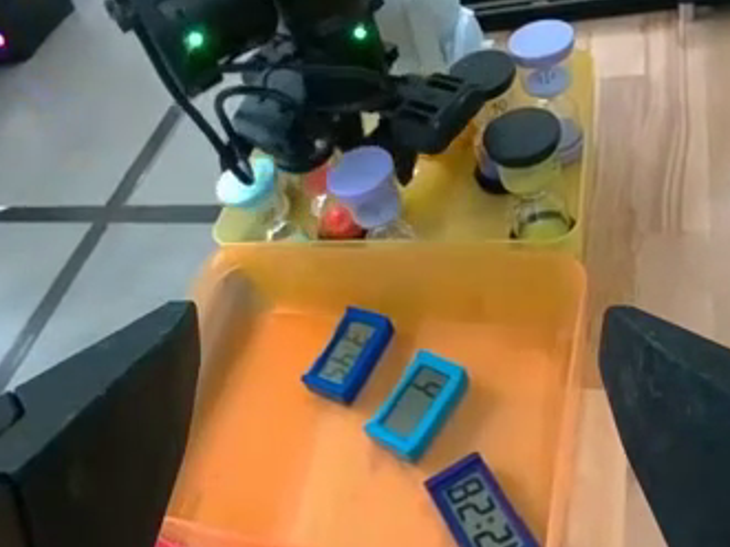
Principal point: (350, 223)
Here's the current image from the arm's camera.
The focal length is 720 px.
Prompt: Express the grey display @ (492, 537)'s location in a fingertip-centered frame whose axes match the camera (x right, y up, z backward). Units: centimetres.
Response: (6.3, -13.9, -24.9)

